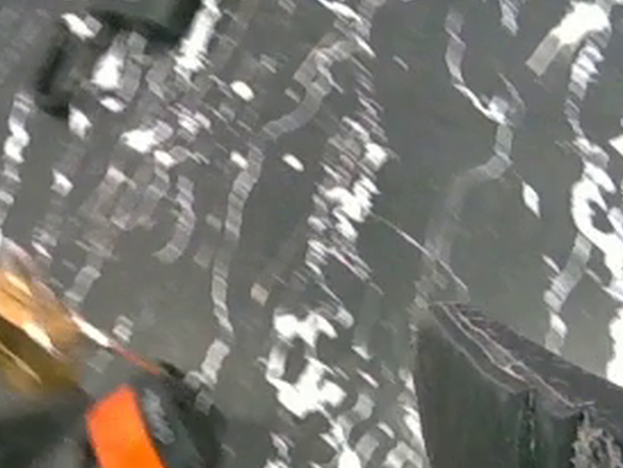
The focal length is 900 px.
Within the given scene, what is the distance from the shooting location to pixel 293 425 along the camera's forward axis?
0.36m

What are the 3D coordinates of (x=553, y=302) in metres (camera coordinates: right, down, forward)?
(0.088, 0.025, 0.343)

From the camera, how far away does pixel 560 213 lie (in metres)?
0.35

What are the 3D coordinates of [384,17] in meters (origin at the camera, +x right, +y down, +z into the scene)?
(0.032, -0.098, 0.410)

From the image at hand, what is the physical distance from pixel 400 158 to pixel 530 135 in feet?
0.17

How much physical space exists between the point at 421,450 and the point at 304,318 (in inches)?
2.78

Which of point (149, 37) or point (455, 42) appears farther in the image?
point (149, 37)

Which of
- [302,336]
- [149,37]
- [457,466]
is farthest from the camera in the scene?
[149,37]

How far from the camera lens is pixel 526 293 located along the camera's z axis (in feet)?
1.14

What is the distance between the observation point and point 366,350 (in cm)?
36.0

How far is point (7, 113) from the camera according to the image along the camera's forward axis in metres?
0.47

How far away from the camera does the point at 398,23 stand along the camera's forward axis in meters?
0.41

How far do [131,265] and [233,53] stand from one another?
0.373ft

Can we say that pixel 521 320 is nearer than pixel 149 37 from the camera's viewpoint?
Yes

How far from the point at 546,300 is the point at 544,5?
0.13m

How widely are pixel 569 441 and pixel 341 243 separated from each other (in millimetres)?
285

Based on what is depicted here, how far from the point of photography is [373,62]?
40.3 cm

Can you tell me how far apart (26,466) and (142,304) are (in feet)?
0.49

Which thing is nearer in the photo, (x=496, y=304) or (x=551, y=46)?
(x=496, y=304)

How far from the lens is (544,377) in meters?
0.11

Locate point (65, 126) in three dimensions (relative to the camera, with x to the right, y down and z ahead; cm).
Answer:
(-12.7, -5.5, 45.2)

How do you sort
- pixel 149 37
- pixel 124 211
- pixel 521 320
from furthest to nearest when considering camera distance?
pixel 149 37 > pixel 124 211 > pixel 521 320

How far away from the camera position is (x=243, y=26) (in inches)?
17.11
